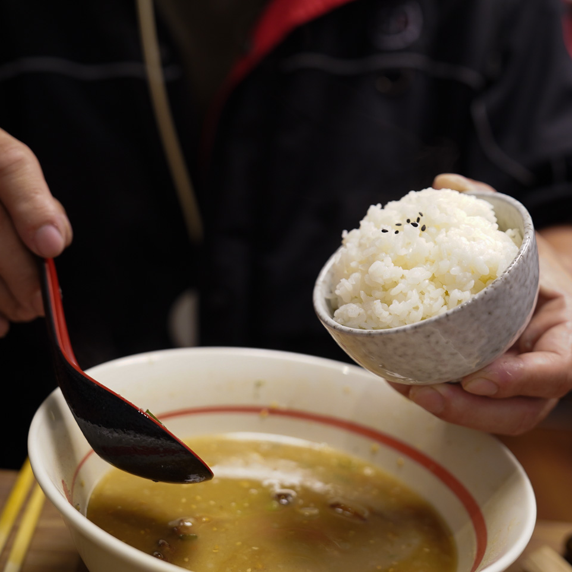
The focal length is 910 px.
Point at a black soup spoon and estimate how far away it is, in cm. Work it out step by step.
Position in the image: (112, 409)
Edge pixels: (39, 269), (170, 482)
Apparent span = √((170 − 39)² + (482 − 269)²) = 250 px
True span ≈ 12.5 cm
Depth = focal length × true span / apparent span = 910 × 12.5 / 250 = 45.5 cm
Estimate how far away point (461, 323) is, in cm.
42.9
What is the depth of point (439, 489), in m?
0.51
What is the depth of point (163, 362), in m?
0.53
